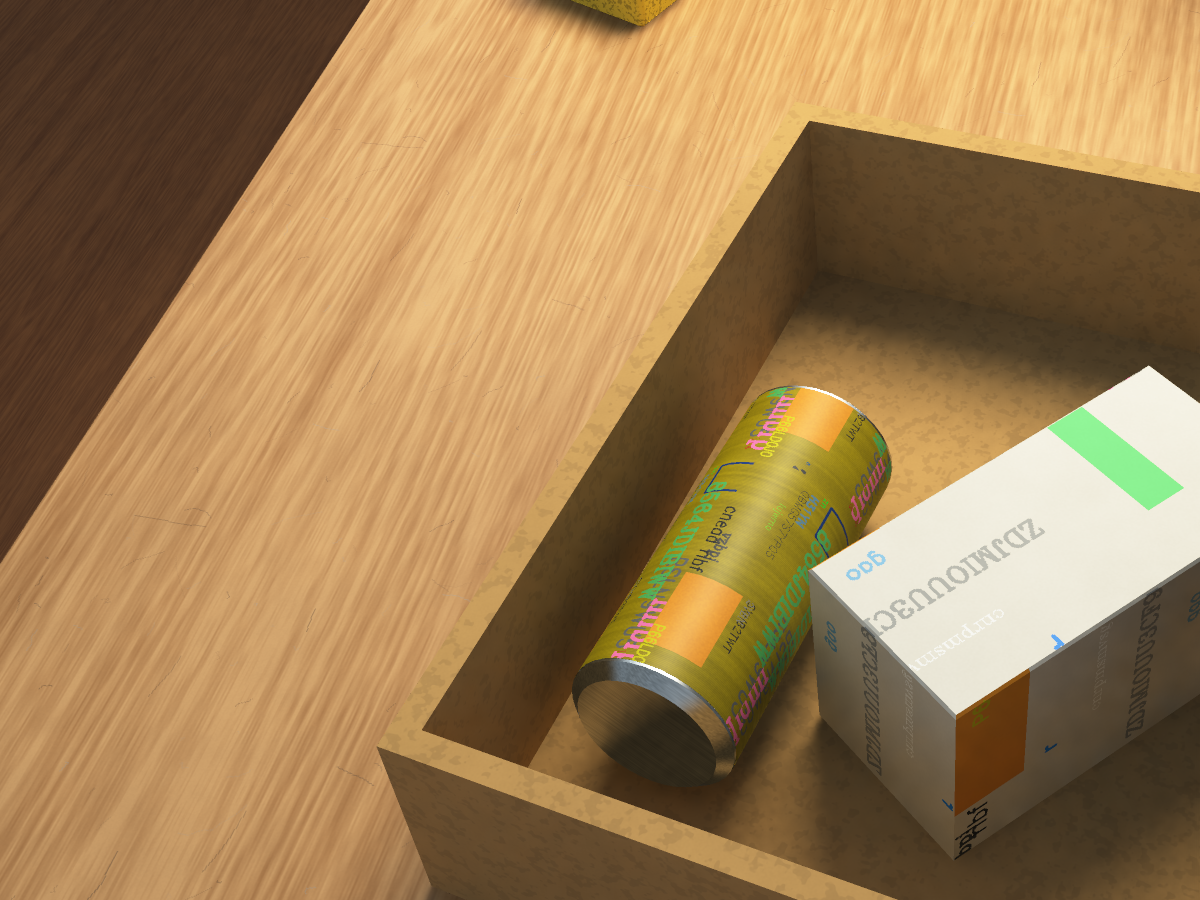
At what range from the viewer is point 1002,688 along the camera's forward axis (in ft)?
1.571

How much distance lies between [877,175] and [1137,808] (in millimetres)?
248

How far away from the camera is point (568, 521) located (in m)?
0.550

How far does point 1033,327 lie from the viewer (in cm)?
67.1

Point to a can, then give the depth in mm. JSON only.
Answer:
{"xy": [731, 589], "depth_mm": 533}

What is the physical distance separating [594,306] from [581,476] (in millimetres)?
176

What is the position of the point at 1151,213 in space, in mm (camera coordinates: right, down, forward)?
(187, -80, 617)

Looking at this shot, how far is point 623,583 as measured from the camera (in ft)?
1.979

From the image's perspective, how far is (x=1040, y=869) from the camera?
1.710 feet

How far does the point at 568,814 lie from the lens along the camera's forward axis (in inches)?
18.52

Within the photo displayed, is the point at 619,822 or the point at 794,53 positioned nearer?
the point at 619,822

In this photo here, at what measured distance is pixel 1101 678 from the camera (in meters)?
0.508

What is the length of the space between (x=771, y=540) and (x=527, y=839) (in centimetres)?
12.0

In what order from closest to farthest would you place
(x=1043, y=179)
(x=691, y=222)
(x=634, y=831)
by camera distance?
(x=634, y=831)
(x=1043, y=179)
(x=691, y=222)

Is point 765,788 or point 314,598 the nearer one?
point 765,788

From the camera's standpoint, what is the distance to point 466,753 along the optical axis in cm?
48.8

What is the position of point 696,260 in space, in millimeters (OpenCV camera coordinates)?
(32, -64, 612)

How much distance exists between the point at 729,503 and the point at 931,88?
0.989 ft
